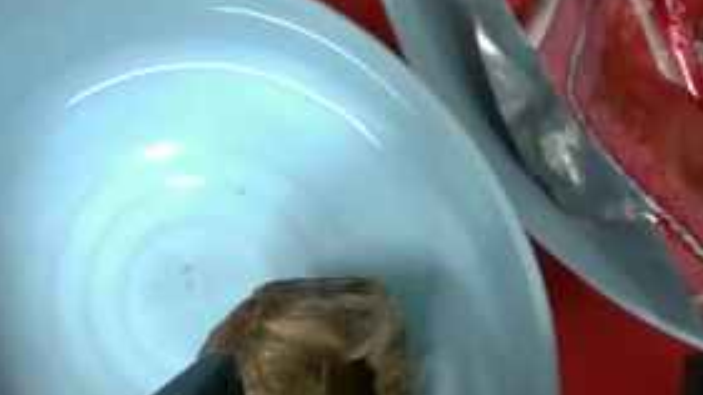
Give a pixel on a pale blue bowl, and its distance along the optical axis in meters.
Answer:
(41, 231), 0.158 meters

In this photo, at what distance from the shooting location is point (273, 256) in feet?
0.50

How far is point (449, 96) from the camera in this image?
0.13 metres

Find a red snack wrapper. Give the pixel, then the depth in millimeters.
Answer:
(669, 6), 120 millimeters

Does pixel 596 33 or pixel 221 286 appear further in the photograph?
pixel 221 286

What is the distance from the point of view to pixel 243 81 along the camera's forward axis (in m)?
0.14

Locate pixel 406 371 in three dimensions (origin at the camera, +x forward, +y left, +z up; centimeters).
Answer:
(12.9, -0.9, -2.6)

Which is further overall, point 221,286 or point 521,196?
point 221,286

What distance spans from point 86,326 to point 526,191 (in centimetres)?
8.7

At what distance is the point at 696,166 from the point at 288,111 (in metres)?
0.07

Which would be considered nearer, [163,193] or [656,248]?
[656,248]

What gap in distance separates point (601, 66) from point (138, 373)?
103 millimetres

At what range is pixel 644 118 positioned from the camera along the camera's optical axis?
11.8cm

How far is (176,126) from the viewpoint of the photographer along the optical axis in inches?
5.93

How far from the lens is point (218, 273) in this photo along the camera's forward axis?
0.512 feet

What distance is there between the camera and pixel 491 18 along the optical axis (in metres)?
0.12

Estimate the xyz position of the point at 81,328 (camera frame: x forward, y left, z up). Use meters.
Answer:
(0.163, 0.049, -0.024)

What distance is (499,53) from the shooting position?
0.404 feet
